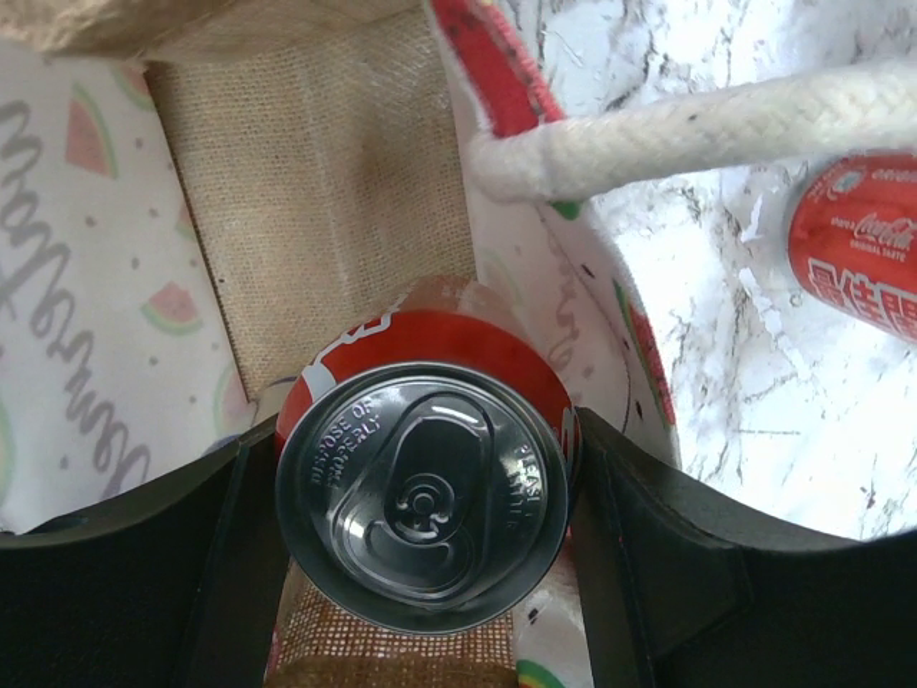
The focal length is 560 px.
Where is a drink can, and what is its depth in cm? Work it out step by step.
Position in the image: (427, 430)
Edge pixels: (300, 564), (555, 375)
Apparent size = √((555 - 300)² + (564 - 375)²) = 317 px
True size ≈ 6.2 cm
Distance from the camera = focal length × true size / apparent size = 560 × 6.2 / 317 = 11.0 cm
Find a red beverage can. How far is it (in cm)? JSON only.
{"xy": [851, 221], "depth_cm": 18.7}
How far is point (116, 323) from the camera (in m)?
0.194
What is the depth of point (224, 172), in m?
0.227
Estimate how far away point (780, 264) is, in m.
0.239
